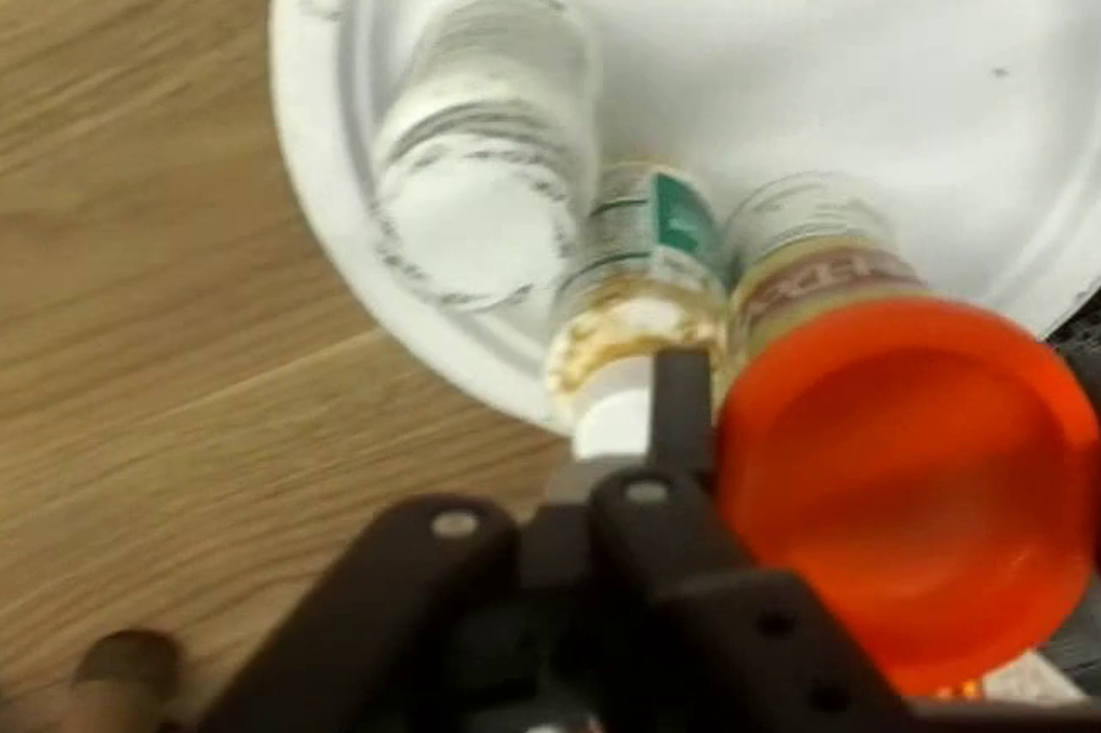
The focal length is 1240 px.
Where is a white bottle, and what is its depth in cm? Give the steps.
Position in the image: (488, 132)
Edge pixels: (373, 150), (598, 145)
Size in pixels = √((598 − 373)² + (150 − 145)²) = 225 px
Real size ≈ 4.4 cm
Depth = focal length × real size / size in pixels = 1240 × 4.4 / 225 = 24.2 cm
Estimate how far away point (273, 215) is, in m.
0.330
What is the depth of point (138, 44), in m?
0.305
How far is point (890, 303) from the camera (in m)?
0.149
